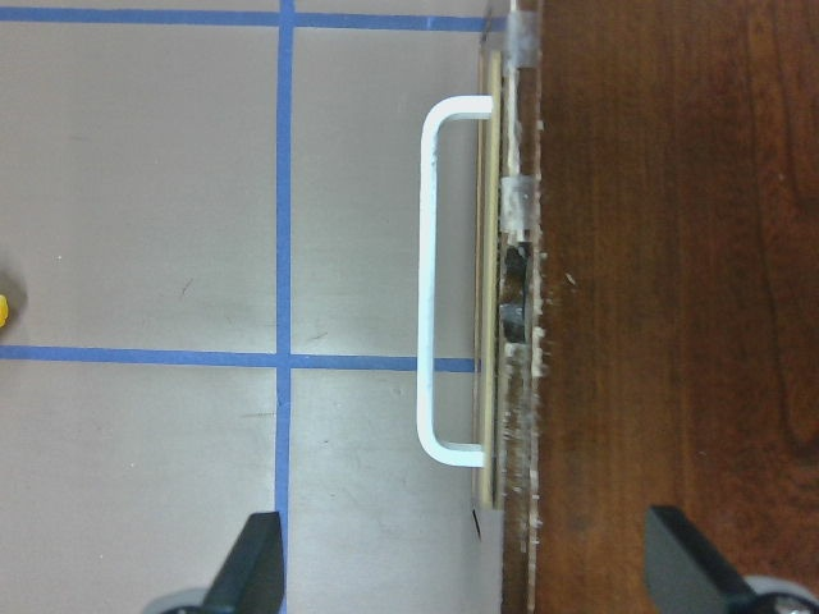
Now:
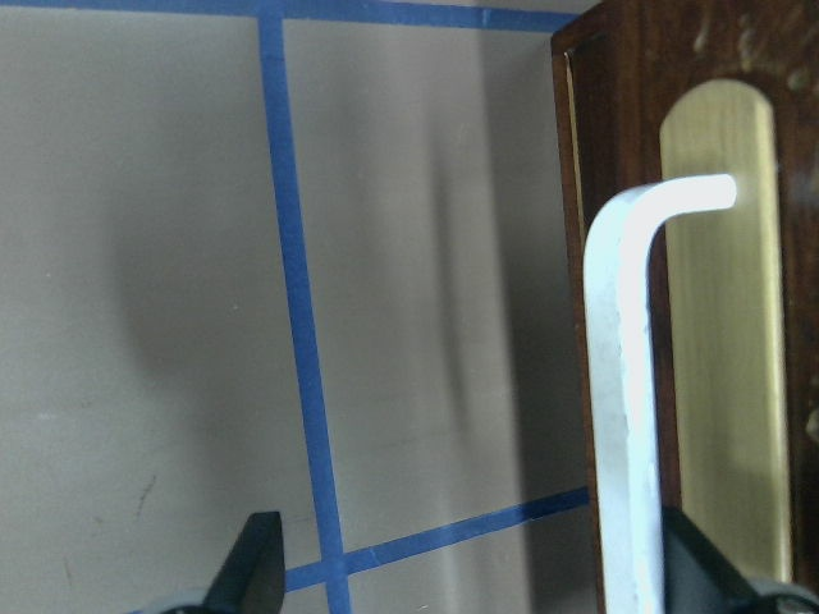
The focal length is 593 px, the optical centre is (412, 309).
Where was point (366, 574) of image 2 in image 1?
[302, 371]
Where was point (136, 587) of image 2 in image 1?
[174, 337]
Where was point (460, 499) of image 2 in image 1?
[372, 340]
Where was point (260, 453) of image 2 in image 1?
[249, 279]
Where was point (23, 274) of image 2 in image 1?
[145, 159]
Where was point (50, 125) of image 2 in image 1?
[167, 84]
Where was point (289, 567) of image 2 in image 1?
[256, 351]
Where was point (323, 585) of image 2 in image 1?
[274, 369]
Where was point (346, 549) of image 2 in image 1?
[292, 351]
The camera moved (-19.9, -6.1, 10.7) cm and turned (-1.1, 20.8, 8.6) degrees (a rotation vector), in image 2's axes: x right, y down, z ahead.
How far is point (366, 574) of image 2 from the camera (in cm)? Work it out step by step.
Same point in image 1: (302, 371)
Lens distortion: small
With the camera's turn undone = (302, 371) rotated by (1.1, -20.8, -8.6) degrees = (65, 404)
Parallax in x = 65 - 366 = -301 px
Pixels from centre = 65 - 412 = -347 px
Depth = (focal length * move right - pixels from centre * move ahead) / parallax = (593 * (-19.9) - (-347) * 10.7) / (-301) = (-11800.7 - (-3712.9)) / (-301) = -8087.8 / (-301) = 26.9 cm
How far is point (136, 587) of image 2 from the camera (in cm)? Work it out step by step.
Same point in image 1: (174, 337)
Lens distortion: small
With the camera's turn undone = (174, 337) rotated by (1.1, -20.8, -8.6) degrees = (-124, 395)
Parallax in x = -124 - 136 = -260 px
Pixels from centre = -124 - 412 = -536 px
Depth = (focal length * move right - pixels from centre * move ahead) / parallax = (593 * (-19.9) - (-536) * 10.7) / (-260) = (-11800.7 - (-5735.2)) / (-260) = -6065.5 / (-260) = 23.3 cm
